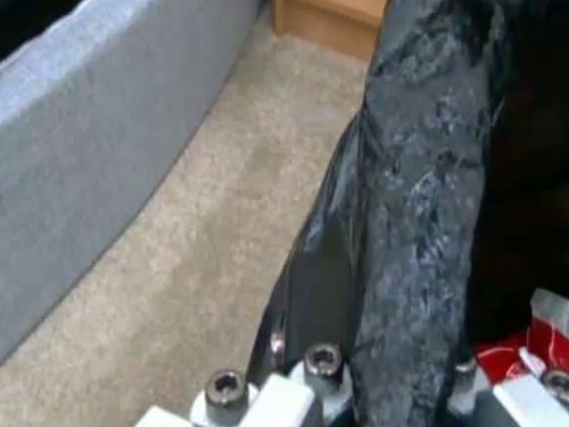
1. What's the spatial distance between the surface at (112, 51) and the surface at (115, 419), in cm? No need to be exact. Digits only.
26
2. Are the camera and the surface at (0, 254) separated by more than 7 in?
yes
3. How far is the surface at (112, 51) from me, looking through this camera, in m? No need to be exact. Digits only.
0.48
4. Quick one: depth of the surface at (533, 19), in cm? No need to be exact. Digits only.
13
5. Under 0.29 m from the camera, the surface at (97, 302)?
no
